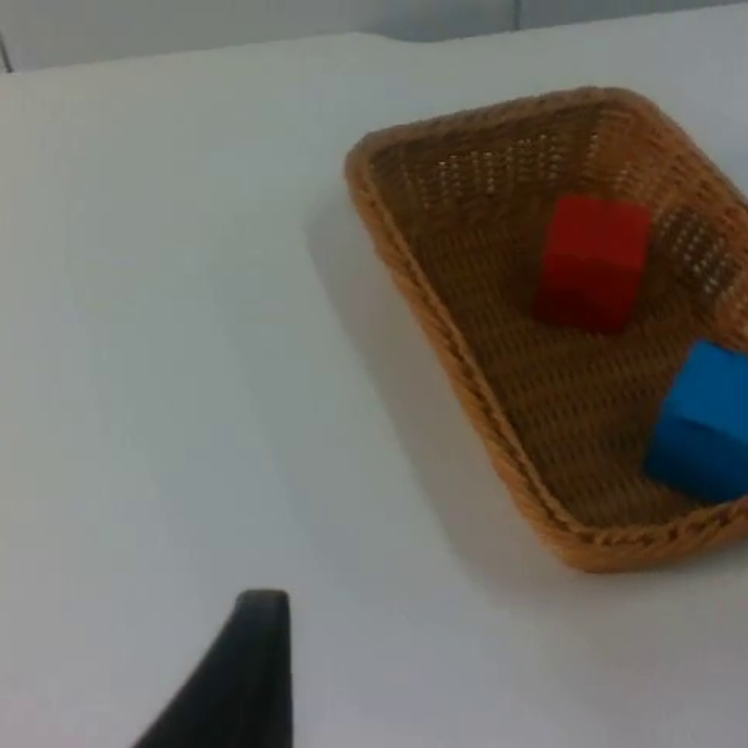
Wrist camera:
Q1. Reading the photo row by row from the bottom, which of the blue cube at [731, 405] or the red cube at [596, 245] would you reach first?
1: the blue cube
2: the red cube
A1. 1

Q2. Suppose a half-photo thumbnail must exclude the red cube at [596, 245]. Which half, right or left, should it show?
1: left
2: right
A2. 1

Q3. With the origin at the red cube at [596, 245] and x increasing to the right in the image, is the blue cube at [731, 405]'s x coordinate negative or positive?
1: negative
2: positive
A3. 2

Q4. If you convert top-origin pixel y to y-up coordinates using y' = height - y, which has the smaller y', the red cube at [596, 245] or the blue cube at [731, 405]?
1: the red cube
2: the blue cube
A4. 2

